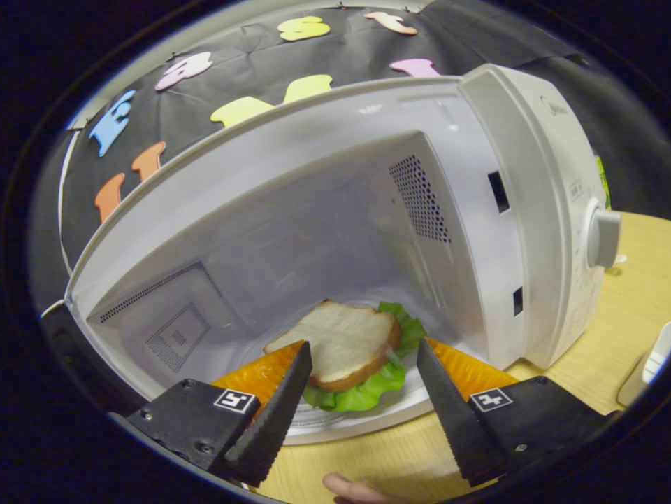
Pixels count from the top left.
**Question:** Check whether the distance from the camera to the white microwave oven at (536, 209) exceeds 6 cm. Reply YES or NO.
**Answer:** YES

**Question:** distance the surface at (210, 378) and the white microwave oven at (536, 209)
Use centimetres. Use a full sentence.
**Answer:** In the real scene, the surface at (210, 378) and the white microwave oven at (536, 209) are separated by 35.0 cm, point to point.

**Question:** How far off is the surface at (254, 381) from whoever took this picture (centimetres)? Answer in a sentence.
**Answer:** The distance from the camera to the surface at (254, 381) comes out to 8.1 cm.

**Question:** Tell me how far into the scene the surface at (210, 378) sits, measured from the camera. Use centimetres. Use a full sentence.
**Answer:** As far as I can tell, the surface at (210, 378) is 20.2 cm from the camera.

**Question:** Work out how far the surface at (504, 334) is from the camera's viewpoint. Use centimetres. Use a full sentence.
**Answer:** The distance between the lens and the surface at (504, 334) is 11.6 cm.

